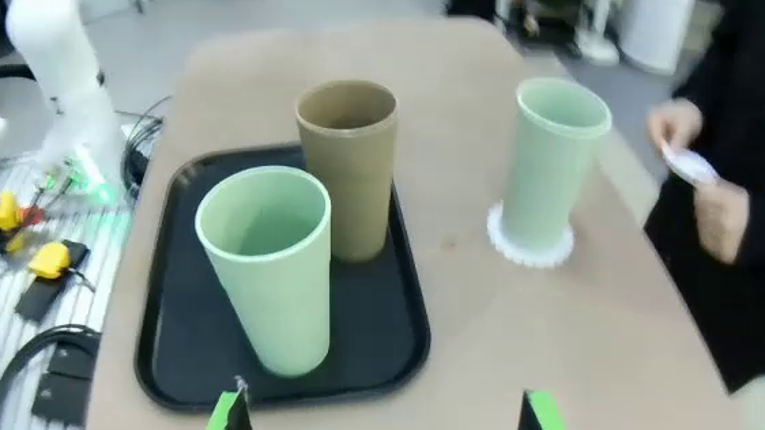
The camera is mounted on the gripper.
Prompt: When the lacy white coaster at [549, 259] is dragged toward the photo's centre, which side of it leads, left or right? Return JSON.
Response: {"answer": "left"}

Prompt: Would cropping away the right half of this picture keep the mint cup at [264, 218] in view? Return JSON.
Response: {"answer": "yes"}

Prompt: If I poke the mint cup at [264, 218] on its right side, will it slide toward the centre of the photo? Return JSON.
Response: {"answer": "no"}

